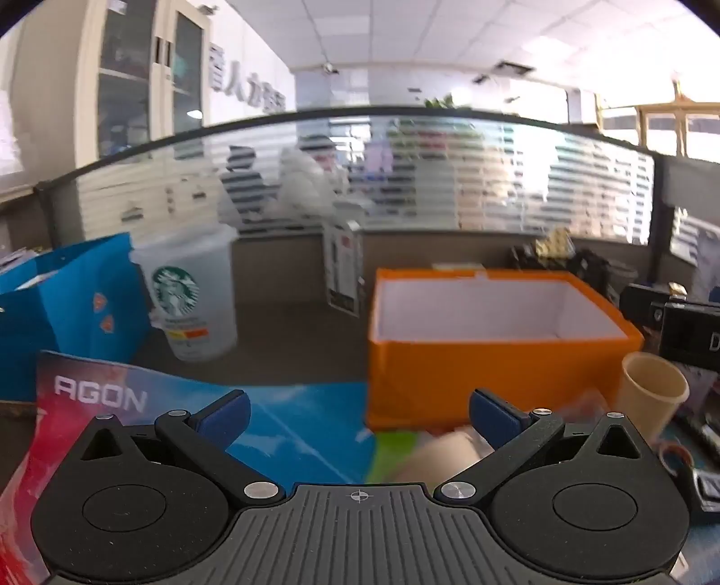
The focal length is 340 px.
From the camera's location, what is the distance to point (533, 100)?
4.080 m

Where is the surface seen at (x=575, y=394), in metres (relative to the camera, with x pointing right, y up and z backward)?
(0.212, -0.084, -0.276)

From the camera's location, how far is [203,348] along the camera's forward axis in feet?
1.431

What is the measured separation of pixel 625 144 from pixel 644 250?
0.769ft

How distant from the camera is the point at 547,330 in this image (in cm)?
45.4

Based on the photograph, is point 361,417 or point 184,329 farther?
point 184,329

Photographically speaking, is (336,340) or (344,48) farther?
(344,48)

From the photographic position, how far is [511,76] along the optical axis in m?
3.828

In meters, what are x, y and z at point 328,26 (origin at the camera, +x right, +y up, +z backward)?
(-0.340, 2.962, -2.563)

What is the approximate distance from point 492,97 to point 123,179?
5374 millimetres

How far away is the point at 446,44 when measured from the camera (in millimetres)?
3019

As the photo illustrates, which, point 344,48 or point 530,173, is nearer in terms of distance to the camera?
point 530,173

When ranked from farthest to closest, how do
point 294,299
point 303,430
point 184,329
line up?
point 294,299
point 184,329
point 303,430

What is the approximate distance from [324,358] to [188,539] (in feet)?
1.334

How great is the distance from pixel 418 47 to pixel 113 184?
419.9 centimetres

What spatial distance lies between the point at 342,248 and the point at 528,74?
206.34 inches

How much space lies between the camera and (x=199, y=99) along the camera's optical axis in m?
1.110

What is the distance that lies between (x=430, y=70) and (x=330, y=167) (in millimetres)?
4939

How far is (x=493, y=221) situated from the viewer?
549 millimetres

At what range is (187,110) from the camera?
3.502 ft

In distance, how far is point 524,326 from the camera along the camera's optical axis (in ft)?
1.496

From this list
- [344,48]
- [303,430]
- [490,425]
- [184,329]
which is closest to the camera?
[490,425]

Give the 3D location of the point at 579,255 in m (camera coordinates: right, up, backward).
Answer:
(0.408, 0.103, -0.526)
